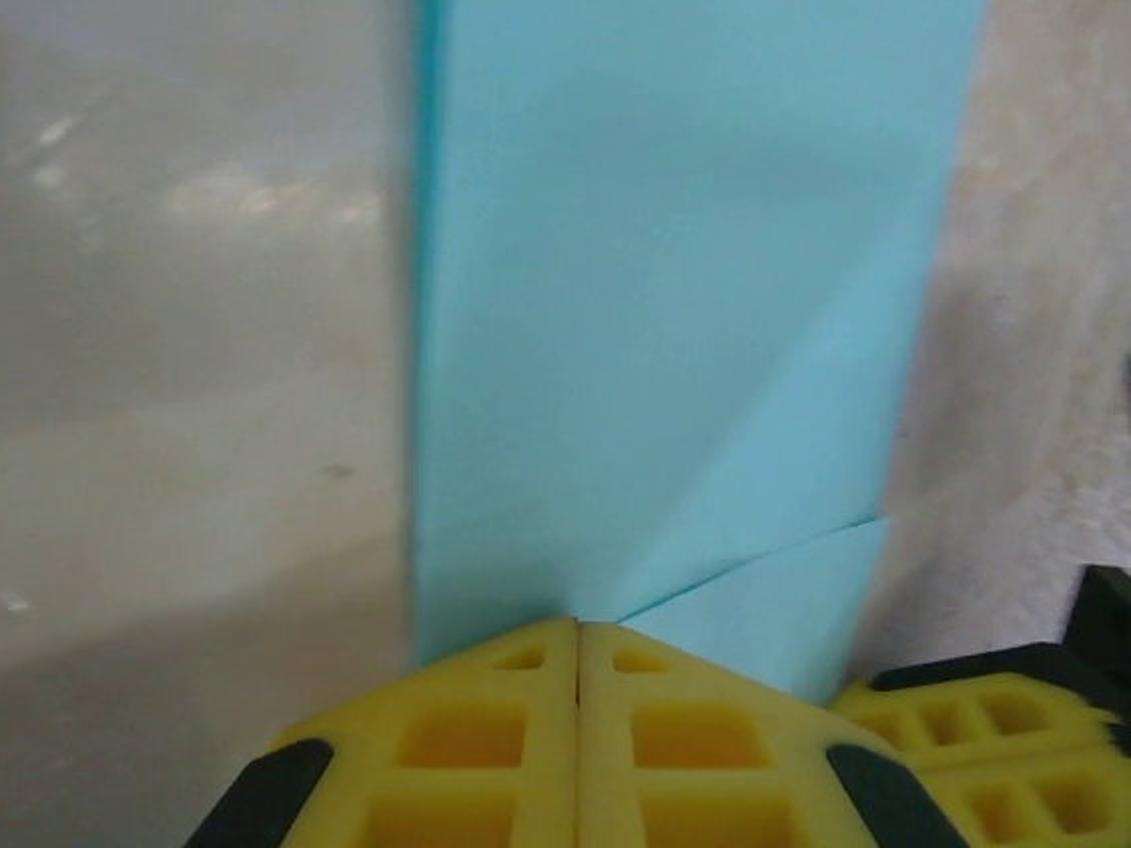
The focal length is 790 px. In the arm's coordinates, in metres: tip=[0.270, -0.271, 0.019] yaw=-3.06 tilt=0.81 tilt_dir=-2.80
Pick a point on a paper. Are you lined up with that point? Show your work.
Paper: pixel (694, 91)
Going straight down, the gripper lands at: (557, 648)
Error right in the picture ≈ 0.019 m
Error up in the picture ≈ 0.066 m
Picture right, in the arm's axes = (cos(yaw), sin(yaw)) = (cos(-3.06), sin(-3.06)) = (-0.997, -0.082)
Picture up, in the arm's axes = (-sin(yaw), cos(yaw)) = (0.082, -0.997)
Move = error right * picture right + error up * picture up = 0.019 * (-0.997, -0.082) + 0.066 * (0.082, -0.997) = (-0.014, -0.067) m
New position = tip + move = (0.270, -0.271) + (-0.014, -0.067) = (0.256, -0.338) m
Distance to move = sqrt((-0.014)^2 + (-0.067)^2) = 0.068 m
Lined up (within 0.02 m)? 0.068 >= 0.02, so no
